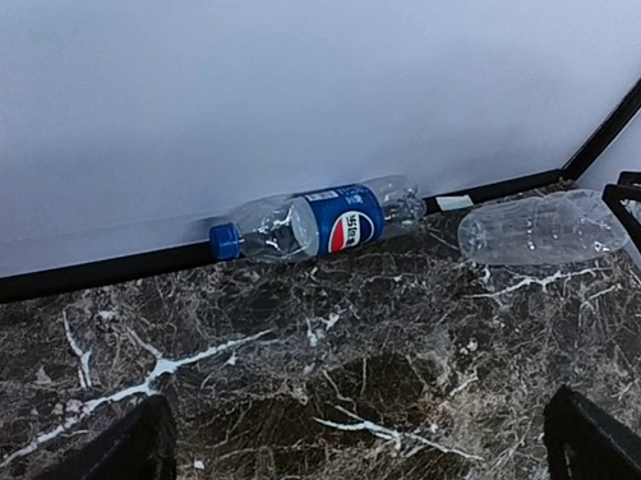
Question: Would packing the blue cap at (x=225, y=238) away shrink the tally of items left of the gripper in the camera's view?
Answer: yes

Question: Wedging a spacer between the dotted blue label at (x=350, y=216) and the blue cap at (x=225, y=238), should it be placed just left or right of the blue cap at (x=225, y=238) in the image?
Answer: right

